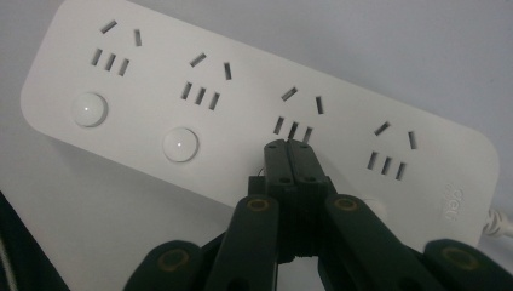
The round button at (180, 144) width in inches?
Answer: around 0.6 inches
What's the range from the camera to the round button at (180, 144) in inches?
Answer: around 4.3 inches
